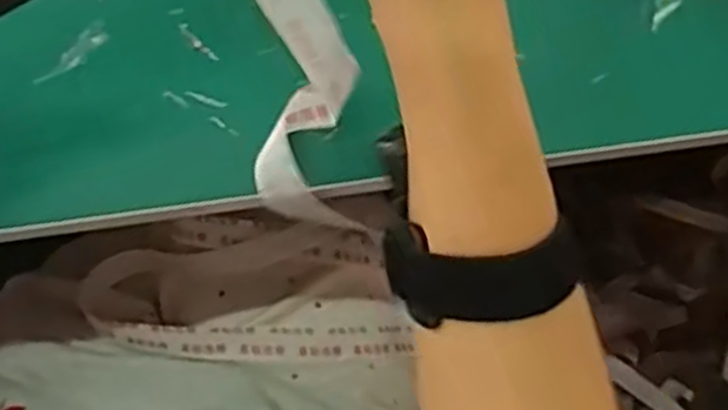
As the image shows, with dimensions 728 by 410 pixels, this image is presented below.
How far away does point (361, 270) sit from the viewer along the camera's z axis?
0.53 metres

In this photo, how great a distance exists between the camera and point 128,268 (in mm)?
546

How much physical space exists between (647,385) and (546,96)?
21.42 inches

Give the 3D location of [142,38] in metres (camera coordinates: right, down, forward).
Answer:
(-0.096, -0.073, 0.370)

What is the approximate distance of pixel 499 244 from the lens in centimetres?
24.4

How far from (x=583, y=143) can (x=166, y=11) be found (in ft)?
0.62

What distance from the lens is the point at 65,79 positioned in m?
0.37

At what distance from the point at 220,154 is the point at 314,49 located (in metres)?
0.08

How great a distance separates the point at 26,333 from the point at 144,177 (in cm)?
22.1

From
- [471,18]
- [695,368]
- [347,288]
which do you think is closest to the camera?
[471,18]

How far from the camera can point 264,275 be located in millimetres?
516

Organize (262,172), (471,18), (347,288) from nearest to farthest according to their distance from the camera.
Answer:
(471,18) → (262,172) → (347,288)

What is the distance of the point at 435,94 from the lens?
0.22 meters

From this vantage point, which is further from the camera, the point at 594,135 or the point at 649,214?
the point at 649,214

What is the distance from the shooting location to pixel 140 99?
36.8 cm

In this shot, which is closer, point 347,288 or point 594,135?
point 594,135

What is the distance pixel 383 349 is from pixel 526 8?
237mm

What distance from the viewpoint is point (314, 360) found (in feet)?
1.66

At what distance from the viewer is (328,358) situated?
50.7cm

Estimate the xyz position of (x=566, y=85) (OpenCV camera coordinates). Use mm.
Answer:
(88, -53, 367)

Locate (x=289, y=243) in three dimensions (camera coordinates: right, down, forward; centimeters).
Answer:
(-4.3, 2.2, 51.3)

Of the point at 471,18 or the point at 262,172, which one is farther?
the point at 262,172

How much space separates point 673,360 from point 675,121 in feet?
1.83
